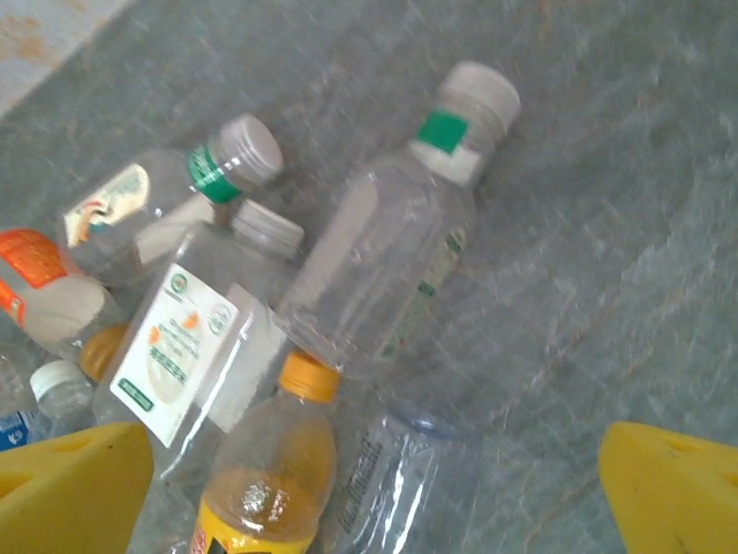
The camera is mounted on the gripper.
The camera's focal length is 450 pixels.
In the unaltered camera image, is the yellow-labelled bottle at <265, 496> to the left or right of the gripper? Return JSON.
Answer: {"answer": "left"}
With a gradient filter shading the upper part of the frame, which of the white-labelled bottle at <364, 287> or the yellow-labelled bottle at <265, 496> receives heavier shading? Return JSON.
Answer: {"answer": "the white-labelled bottle"}
